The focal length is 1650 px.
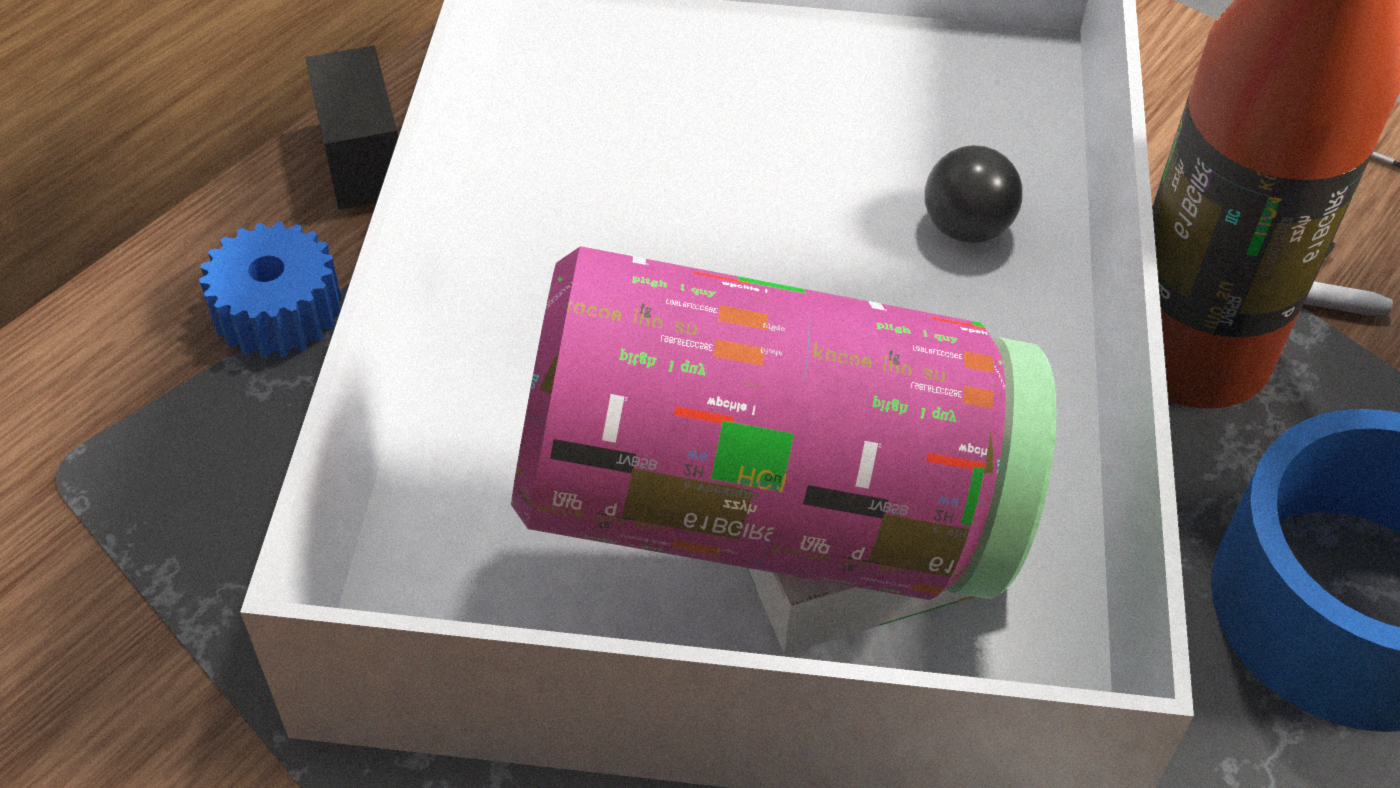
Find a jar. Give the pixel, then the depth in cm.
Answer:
(783, 429), 44.7 cm

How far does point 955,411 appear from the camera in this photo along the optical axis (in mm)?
453

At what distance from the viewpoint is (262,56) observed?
97.3 cm

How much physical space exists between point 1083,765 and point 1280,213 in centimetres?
18.7

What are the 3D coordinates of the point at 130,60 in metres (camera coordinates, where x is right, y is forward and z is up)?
(-0.308, 0.893, 0.181)

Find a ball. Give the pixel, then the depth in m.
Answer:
(973, 194), 0.619 m

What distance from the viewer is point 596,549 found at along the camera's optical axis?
555 mm

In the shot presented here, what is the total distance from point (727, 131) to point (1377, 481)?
288 millimetres

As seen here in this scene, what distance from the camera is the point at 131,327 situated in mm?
618

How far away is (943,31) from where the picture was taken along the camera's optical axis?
72.8cm

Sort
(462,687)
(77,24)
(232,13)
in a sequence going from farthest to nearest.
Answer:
(232,13), (77,24), (462,687)

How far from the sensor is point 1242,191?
1.711 ft

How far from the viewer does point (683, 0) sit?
73.8 centimetres

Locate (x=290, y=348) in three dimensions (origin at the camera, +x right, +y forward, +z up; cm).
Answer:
(-15.2, 61.1, 1.7)

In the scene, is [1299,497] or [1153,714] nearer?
[1153,714]

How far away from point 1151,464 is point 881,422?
102 millimetres

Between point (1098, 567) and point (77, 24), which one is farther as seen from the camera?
point (77, 24)

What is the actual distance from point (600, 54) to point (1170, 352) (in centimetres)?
27.9

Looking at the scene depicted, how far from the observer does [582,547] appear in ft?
1.82
